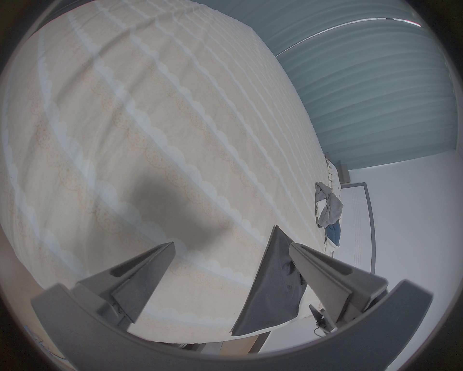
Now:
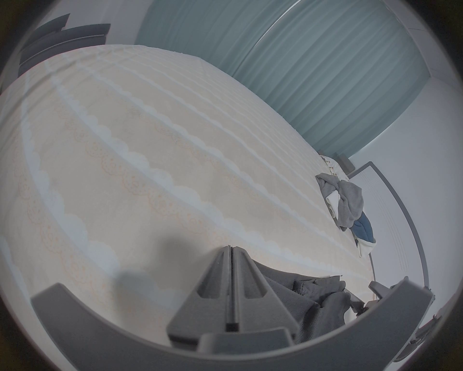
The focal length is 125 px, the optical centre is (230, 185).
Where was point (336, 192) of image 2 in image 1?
[324, 200]
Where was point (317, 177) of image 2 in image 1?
[316, 183]
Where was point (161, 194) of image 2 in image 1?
[262, 197]
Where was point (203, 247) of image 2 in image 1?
[271, 220]
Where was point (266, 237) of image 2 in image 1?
[286, 219]
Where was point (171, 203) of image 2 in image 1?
[264, 201]
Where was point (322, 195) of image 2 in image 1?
[315, 199]
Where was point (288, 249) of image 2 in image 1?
[291, 227]
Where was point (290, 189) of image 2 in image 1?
[300, 194]
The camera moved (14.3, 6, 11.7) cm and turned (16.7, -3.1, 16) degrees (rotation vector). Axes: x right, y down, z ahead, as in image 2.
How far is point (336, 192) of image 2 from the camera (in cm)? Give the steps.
In image 1: (324, 200)
Lens distortion: too large to triangulate
Depth by eye ≈ 36.2 cm
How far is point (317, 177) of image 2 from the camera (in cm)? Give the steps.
In image 1: (316, 183)
Lens distortion: too large to triangulate
Depth by eye ≈ 44.4 cm
